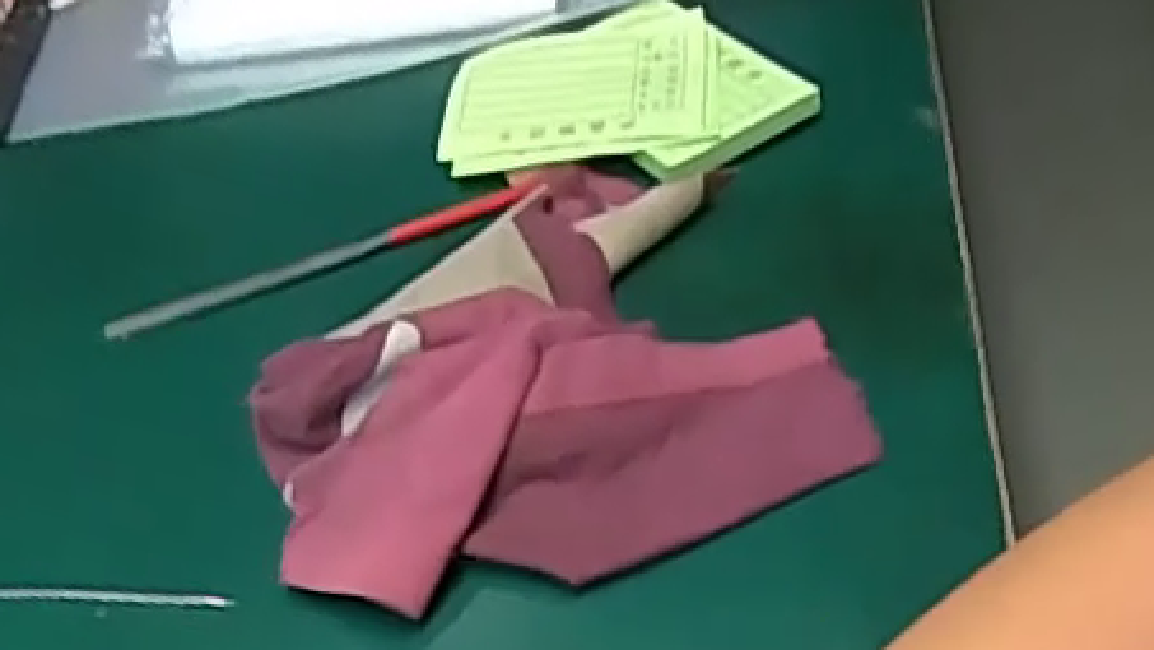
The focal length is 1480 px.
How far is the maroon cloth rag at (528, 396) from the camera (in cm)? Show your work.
Edges: (279, 575), (823, 329)
Actual size ≈ 17.7 cm
Apparent size = √((823 - 279)² + (575 - 329)²) = 597 px
Distance = focal length × actual size / apparent size = 1480 × 17.7 / 597 = 43.9 cm
